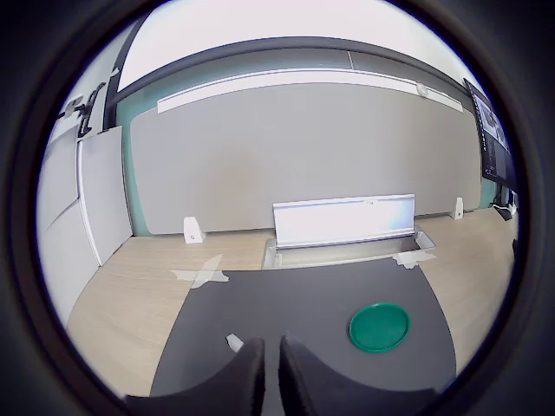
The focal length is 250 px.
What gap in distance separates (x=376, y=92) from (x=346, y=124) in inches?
4.25

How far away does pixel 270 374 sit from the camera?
8.10 inches

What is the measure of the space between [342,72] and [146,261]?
57.6 centimetres

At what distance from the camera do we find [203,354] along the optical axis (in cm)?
23.9

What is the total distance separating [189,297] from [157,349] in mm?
132

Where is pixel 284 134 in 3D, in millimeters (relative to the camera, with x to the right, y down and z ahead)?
(8, -150, 442)

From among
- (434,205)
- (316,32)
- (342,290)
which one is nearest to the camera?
(342,290)

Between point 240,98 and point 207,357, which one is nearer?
point 207,357

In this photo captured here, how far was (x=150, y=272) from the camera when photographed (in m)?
0.418

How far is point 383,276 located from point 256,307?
0.201 m

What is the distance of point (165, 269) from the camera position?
1.403 ft

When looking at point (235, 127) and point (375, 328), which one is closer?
point (375, 328)

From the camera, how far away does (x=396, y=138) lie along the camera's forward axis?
0.426 meters

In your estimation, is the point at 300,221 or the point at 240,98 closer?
the point at 240,98

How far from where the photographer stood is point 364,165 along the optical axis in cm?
45.6

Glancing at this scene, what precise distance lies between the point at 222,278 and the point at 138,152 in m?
0.355

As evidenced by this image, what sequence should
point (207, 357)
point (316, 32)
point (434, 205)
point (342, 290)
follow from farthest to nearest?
point (434, 205), point (316, 32), point (342, 290), point (207, 357)

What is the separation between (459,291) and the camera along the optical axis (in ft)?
0.814

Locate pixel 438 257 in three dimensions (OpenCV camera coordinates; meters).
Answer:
(0.300, 0.082, 0.352)

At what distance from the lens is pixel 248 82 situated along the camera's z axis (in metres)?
0.400

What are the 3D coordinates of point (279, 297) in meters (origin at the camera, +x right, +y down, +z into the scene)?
(0.000, 0.120, 0.342)

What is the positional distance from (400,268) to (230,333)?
286 mm

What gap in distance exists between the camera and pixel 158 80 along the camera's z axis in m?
0.436
